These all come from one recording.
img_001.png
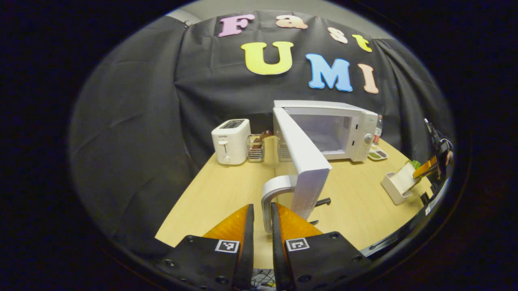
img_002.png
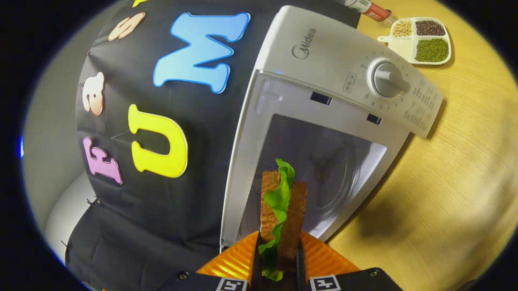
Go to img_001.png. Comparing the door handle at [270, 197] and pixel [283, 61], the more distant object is pixel [283, 61].
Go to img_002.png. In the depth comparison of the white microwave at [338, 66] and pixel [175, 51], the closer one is the white microwave at [338, 66].
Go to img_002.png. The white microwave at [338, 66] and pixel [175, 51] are 589 mm apart.
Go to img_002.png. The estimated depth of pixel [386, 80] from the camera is 117 mm.
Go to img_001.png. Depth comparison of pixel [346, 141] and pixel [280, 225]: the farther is pixel [346, 141].
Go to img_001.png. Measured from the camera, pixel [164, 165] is 621 mm away.
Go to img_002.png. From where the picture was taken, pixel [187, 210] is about 681 mm away.
